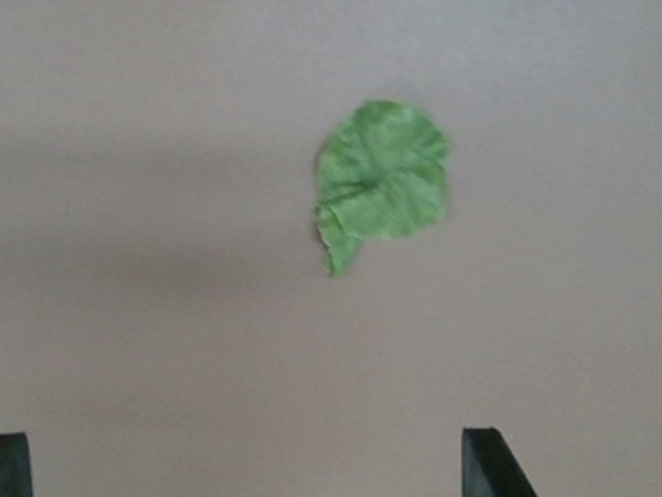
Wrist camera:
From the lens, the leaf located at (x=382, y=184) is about 59 centimeters away.
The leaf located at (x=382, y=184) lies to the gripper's right.
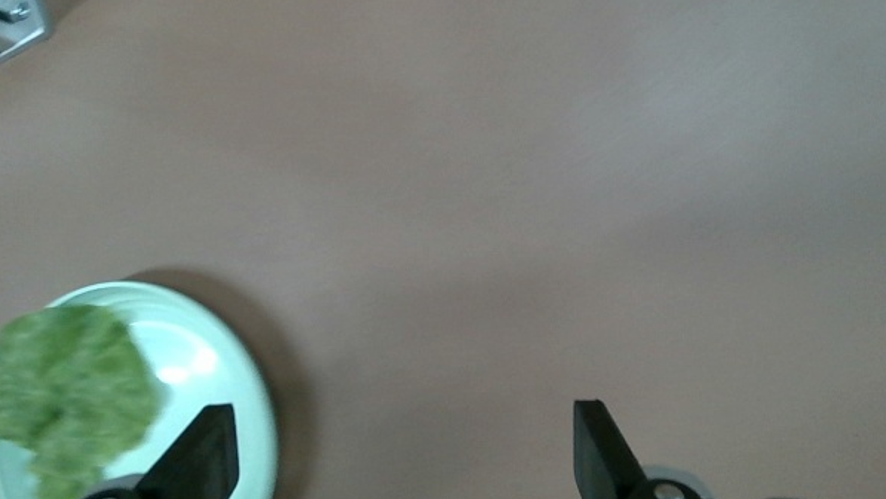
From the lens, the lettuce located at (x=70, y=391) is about 36 centimeters away.
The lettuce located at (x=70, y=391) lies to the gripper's left.
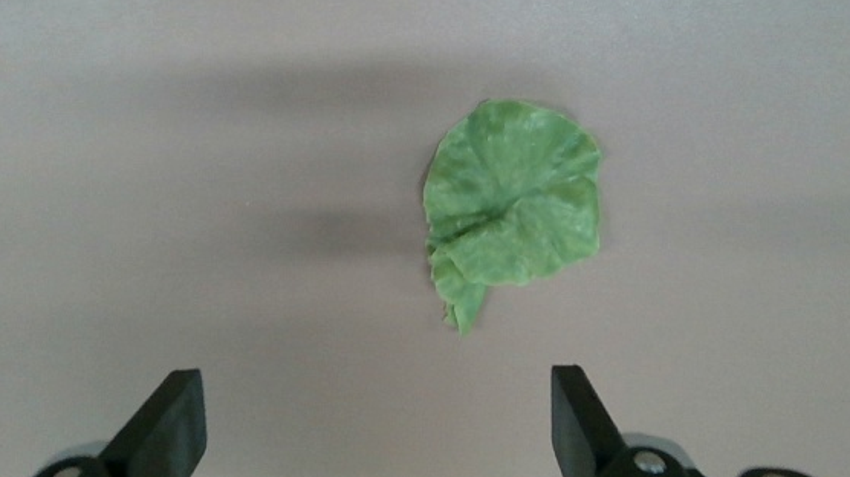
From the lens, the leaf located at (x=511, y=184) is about 35 centimeters away.
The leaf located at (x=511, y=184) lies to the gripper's right.
